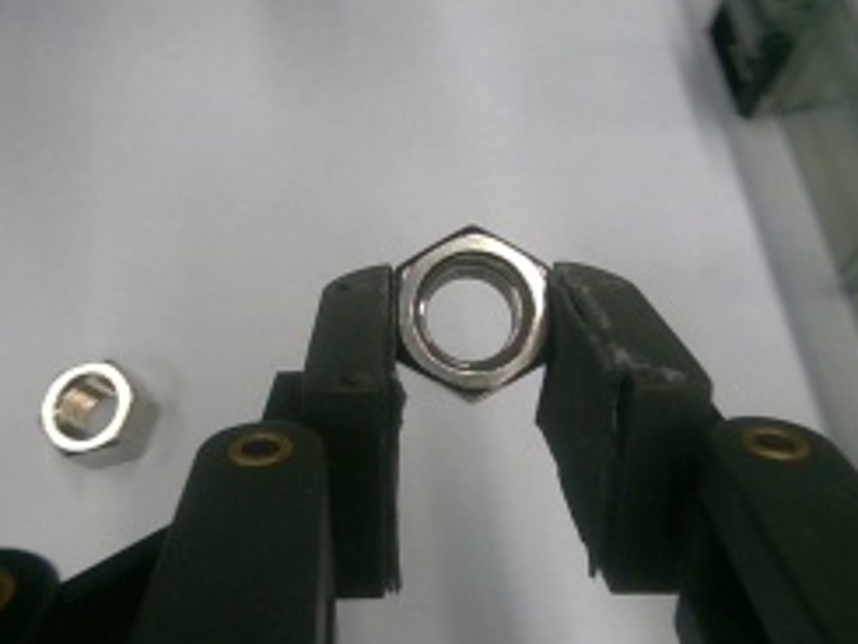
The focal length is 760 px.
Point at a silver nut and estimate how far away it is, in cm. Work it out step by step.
Pixel: (467, 257)
Edges: (471, 229), (471, 397)
Size in pixels = 397 - 229 = 168 px
Actual size ≈ 2.0 cm
Distance from the camera = focal length × actual size / size in pixels = 760 × 2.0 / 168 = 9.0 cm
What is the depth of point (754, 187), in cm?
17.7
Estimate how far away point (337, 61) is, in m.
0.206
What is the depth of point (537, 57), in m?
0.198
